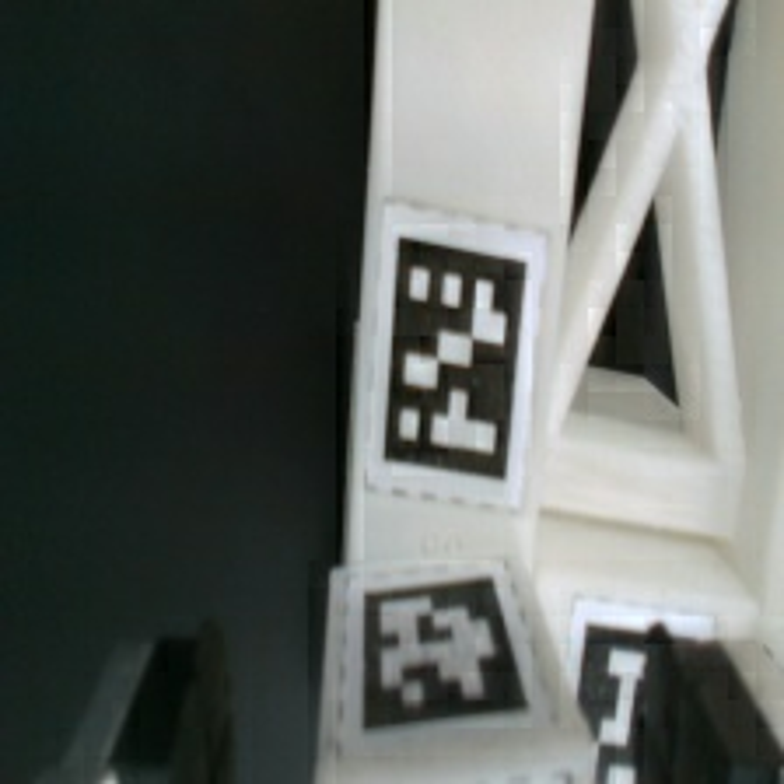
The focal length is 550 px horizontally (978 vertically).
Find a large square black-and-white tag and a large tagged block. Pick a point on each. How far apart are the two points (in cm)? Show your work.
Large square black-and-white tag: at (460, 299), depth ~ 8.2 cm
Large tagged block: at (432, 673), depth ~ 7.1 cm
Offset in the image plane ~ 2.8 cm
Depth offset = 8.2 - 7.1 = 1.1 cm
Straight-line distance = sqrt(offset in the image plane**2 + depth offset**2) = sqrt(2.8**2 + 1.1**2) = 3.0 cm
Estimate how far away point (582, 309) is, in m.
0.091
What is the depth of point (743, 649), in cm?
9.3
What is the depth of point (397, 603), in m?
0.081
